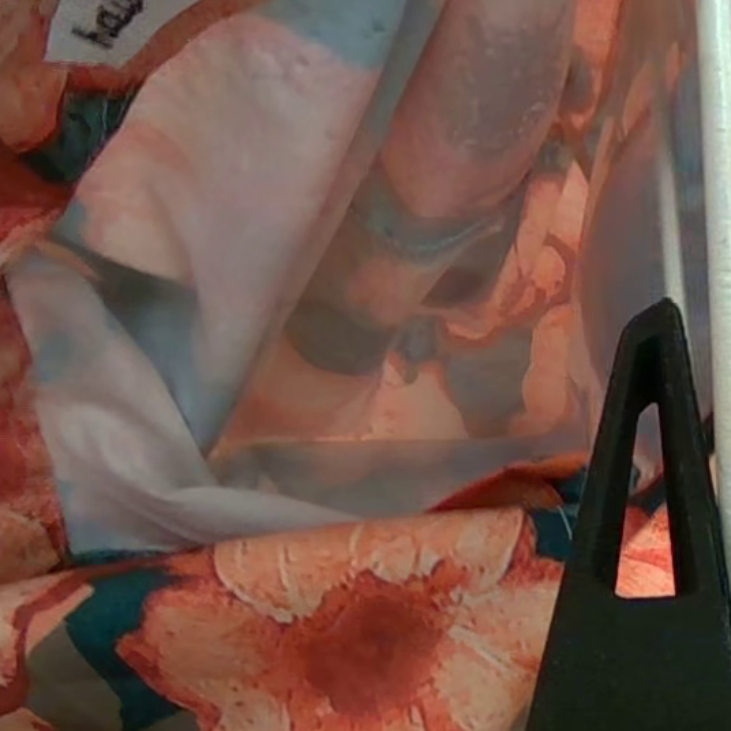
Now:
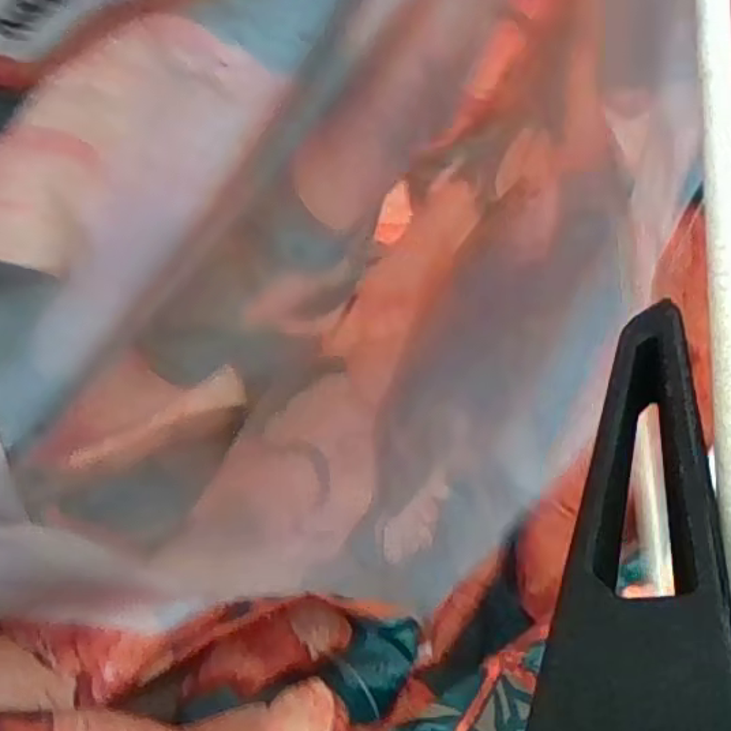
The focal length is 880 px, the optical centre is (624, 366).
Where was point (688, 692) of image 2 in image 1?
on the gripper
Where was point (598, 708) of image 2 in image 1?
on the gripper
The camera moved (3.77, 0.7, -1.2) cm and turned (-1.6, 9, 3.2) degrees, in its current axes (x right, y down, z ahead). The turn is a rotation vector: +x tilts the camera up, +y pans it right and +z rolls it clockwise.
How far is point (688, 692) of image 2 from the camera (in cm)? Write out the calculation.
Match in image 1: it moves with the camera, so can't triangulate
Depth ≈ 7.4 cm
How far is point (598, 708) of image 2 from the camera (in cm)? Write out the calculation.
Match in image 1: it moves with the camera, so can't triangulate
Depth ≈ 7.3 cm
